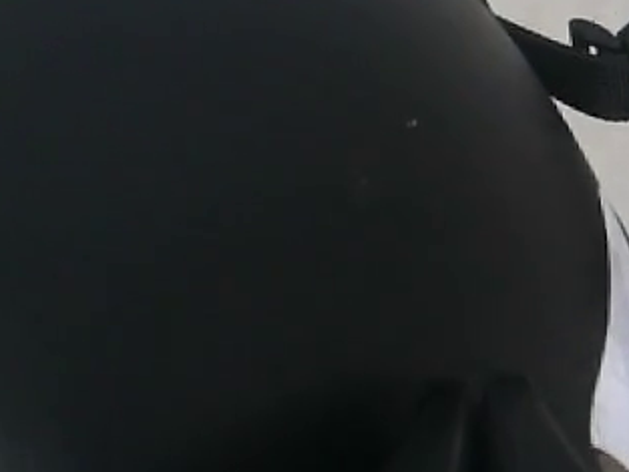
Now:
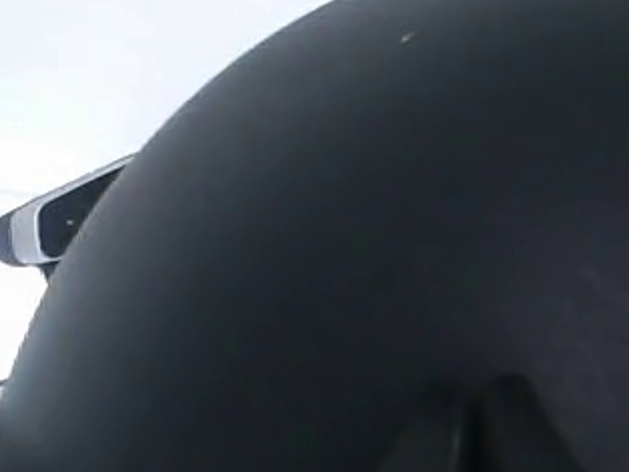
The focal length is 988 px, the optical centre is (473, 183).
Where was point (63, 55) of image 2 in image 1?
out of view
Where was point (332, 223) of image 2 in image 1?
out of view
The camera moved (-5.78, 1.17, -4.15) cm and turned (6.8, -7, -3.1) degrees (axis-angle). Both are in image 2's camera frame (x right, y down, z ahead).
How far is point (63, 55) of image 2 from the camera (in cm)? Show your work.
Same point in image 1: out of view, so can't triangulate
Estimated depth: about 76.2 cm
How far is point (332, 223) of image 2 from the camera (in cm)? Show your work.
Same point in image 1: out of view, so can't triangulate
Estimated depth: about 11.4 cm
